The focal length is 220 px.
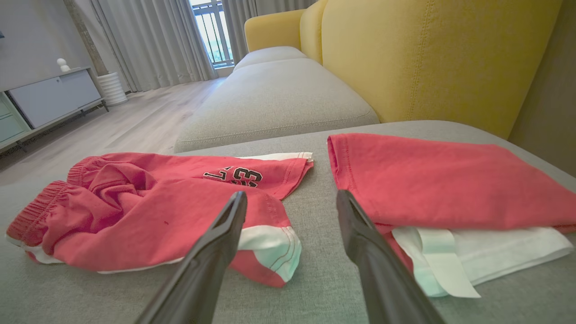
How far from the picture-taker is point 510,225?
0.547 feet

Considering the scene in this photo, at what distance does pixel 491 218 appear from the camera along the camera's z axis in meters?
0.168

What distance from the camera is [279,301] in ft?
0.507

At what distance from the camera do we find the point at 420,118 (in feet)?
1.681

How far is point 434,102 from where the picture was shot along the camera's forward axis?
0.485 m

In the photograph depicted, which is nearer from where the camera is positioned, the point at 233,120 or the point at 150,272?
the point at 150,272

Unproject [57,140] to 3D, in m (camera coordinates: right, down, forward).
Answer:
(-2.041, -0.344, 1.865)

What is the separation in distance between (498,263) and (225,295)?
19.9 cm

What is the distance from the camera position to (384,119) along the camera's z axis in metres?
0.589

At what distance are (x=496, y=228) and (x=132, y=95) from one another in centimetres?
398.3

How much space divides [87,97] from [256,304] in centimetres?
308.3

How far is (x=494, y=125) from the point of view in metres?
0.510

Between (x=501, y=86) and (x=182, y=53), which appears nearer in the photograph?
(x=501, y=86)

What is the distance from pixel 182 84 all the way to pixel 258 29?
1599 millimetres

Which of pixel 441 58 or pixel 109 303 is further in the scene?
pixel 441 58

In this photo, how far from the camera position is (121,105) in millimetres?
2690

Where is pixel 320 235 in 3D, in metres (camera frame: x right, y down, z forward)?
(0.028, 0.049, 0.195)

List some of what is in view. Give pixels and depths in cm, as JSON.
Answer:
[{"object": "cushion", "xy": [450, 184], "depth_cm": 19.4}, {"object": "shorts", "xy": [149, 211], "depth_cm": 16.9}]
